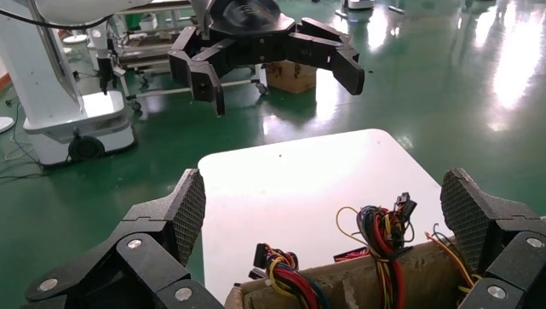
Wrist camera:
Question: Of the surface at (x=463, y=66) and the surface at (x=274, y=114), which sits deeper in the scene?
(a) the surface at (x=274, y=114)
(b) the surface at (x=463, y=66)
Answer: b

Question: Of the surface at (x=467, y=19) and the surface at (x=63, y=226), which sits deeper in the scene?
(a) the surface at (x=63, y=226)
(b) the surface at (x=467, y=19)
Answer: b

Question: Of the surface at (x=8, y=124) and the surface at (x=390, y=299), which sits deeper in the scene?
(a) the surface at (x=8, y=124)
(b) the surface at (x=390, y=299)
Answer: a

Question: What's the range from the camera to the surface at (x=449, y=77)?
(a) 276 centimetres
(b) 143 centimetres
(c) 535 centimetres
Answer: a

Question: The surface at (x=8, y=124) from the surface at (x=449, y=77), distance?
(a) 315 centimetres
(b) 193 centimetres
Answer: a

